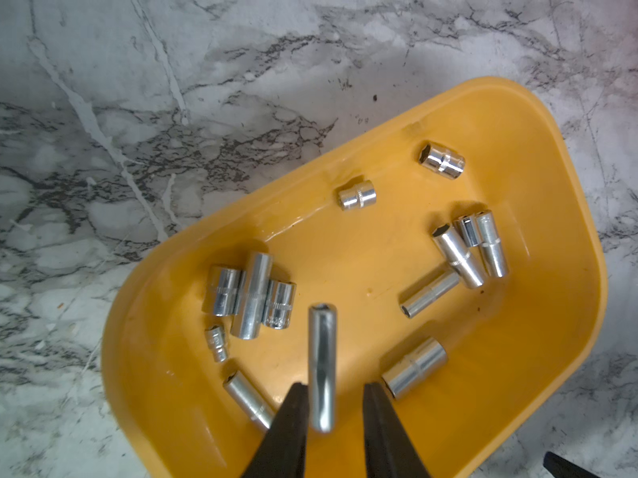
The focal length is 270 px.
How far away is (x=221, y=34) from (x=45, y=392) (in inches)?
8.18

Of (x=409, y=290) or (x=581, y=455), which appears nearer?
(x=409, y=290)

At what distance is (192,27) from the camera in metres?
0.156

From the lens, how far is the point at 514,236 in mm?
183

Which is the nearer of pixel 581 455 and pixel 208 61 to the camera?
pixel 208 61

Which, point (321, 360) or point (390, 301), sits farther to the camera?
point (390, 301)

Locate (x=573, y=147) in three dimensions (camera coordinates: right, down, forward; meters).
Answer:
(0.216, -0.073, 0.219)

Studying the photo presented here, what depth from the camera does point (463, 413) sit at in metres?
0.153

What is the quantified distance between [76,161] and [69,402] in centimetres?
12.1

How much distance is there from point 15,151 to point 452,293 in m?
0.269

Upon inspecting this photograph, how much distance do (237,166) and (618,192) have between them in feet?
1.081

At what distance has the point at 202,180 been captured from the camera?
0.159m

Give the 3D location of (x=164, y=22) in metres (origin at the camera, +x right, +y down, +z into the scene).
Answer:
(-0.085, -0.112, 0.153)

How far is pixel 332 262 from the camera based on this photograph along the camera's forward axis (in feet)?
0.571

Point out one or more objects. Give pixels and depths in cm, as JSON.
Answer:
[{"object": "long socket", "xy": [321, 364], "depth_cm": 10.5}]

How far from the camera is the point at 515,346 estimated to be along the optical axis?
0.561 ft

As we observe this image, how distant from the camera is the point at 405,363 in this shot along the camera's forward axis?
0.178 meters

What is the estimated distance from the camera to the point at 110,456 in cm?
15.3
